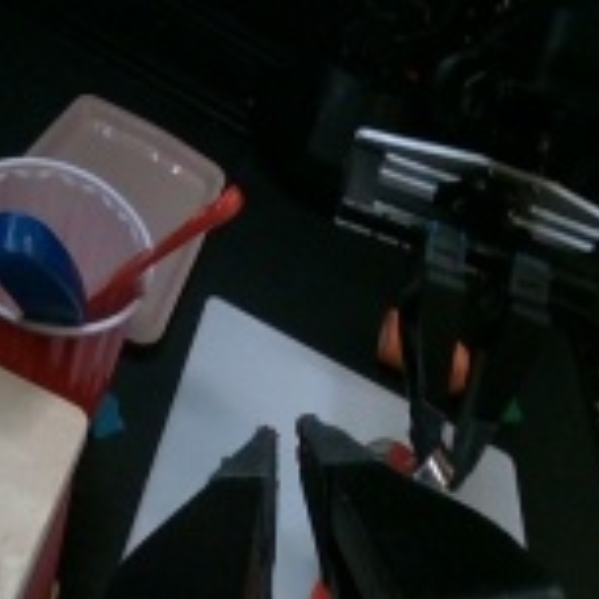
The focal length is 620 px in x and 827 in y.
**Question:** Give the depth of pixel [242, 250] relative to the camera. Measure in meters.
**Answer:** 0.518

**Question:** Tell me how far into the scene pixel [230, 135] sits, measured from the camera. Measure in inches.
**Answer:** 24.6

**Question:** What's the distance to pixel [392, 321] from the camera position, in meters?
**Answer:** 0.490

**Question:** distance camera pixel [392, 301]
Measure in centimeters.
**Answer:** 55.6

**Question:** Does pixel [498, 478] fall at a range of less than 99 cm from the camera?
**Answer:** Yes

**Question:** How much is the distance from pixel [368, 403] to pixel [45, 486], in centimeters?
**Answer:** 28.9

